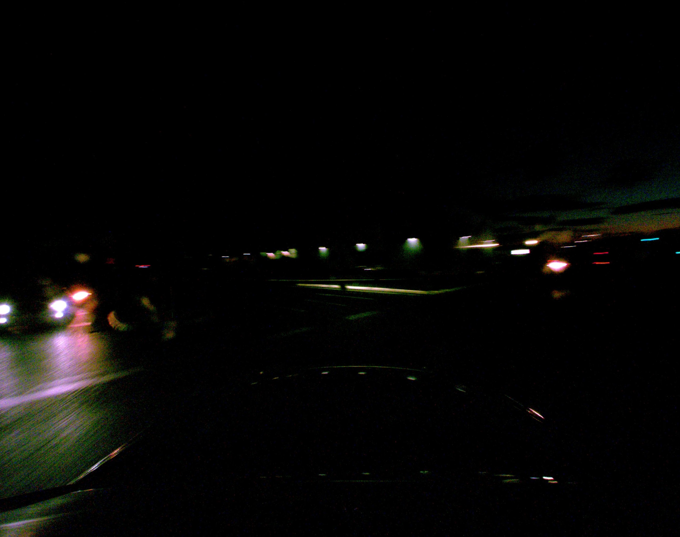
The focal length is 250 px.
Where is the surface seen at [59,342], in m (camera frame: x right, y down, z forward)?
(-7.65, 2.01, 6.83)

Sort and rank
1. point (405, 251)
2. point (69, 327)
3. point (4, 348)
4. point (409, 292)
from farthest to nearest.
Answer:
1. point (405, 251)
2. point (409, 292)
3. point (69, 327)
4. point (4, 348)

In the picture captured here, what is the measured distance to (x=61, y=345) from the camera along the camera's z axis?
20.6ft

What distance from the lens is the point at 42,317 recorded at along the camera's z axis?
904 centimetres

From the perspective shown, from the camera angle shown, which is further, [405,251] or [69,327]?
[405,251]

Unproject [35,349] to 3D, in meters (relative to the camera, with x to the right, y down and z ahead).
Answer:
(-7.51, 1.98, 6.18)

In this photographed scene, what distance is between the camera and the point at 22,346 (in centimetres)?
665

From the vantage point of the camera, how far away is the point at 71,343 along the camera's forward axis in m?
6.58

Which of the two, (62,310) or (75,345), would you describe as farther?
(62,310)

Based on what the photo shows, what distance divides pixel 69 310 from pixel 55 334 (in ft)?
8.43

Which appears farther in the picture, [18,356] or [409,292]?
[409,292]

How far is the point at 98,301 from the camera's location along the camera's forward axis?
17.6 meters

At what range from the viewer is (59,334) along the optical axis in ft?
26.0

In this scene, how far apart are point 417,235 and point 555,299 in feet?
117

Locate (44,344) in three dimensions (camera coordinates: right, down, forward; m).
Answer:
(-7.83, 2.00, 6.63)

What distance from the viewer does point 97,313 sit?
12.4m

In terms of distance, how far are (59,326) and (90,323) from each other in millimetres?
825

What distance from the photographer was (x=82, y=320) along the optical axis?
10.6m

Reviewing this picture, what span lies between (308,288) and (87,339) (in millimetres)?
12226

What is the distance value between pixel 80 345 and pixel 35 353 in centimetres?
73

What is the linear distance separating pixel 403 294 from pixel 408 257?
3375cm

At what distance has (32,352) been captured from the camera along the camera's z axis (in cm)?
590

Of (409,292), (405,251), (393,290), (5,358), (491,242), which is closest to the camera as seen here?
(5,358)
